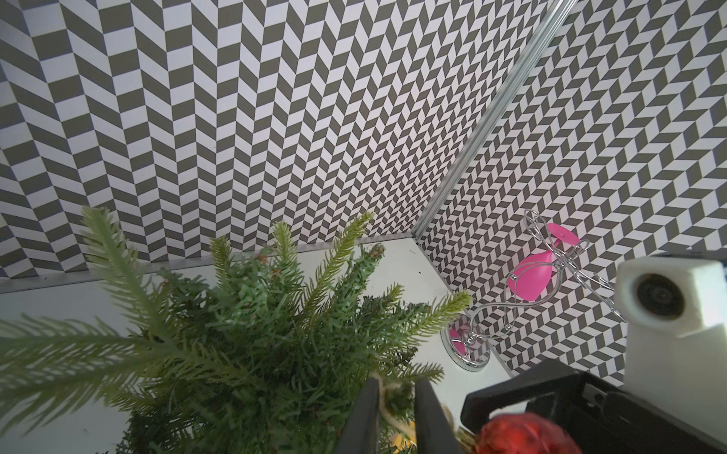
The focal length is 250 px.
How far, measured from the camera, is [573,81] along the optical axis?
0.54 m

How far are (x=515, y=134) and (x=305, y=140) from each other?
513 millimetres

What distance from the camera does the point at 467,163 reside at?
71.7 centimetres

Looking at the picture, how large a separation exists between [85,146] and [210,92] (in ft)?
0.50

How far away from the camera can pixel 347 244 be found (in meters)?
0.21

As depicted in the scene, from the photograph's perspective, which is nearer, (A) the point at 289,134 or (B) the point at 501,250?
(A) the point at 289,134

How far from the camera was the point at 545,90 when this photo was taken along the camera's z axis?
0.58 m

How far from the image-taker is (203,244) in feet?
1.55

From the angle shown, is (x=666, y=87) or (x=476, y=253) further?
(x=476, y=253)

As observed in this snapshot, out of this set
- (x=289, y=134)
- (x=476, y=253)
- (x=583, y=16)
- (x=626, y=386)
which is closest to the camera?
(x=626, y=386)

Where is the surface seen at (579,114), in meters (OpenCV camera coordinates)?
(0.432, -0.241, 0.538)

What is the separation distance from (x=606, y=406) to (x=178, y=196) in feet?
1.70

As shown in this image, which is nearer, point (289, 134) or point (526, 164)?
point (289, 134)

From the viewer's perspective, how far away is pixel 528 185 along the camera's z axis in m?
0.62

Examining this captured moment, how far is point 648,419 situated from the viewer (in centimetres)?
12.0

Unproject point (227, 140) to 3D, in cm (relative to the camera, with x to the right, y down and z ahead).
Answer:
(-21.7, -12.9, 37.2)

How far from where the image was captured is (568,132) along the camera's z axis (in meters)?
0.55

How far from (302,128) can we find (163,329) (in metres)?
0.36

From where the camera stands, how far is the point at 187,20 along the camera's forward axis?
0.27 m

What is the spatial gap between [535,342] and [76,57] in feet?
2.96

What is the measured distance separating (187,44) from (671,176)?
762 millimetres

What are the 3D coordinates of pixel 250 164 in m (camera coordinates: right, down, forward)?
(-0.203, -0.108, 0.414)

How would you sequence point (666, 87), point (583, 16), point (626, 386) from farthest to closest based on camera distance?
point (583, 16)
point (666, 87)
point (626, 386)
